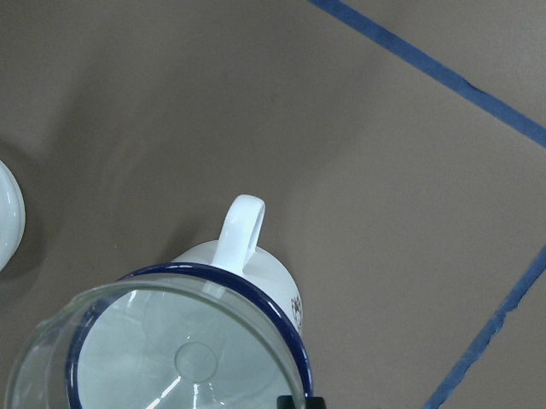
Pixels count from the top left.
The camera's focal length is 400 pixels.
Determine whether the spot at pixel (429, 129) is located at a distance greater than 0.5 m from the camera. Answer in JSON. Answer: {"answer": false}
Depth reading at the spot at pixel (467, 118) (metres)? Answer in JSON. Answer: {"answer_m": 0.241}
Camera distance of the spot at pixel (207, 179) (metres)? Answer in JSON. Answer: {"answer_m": 0.260}
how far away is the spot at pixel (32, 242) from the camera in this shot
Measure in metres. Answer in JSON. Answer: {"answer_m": 0.276}
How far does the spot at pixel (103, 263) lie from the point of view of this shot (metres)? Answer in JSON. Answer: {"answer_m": 0.272}
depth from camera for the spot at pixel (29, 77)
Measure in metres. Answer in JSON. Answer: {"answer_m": 0.265}
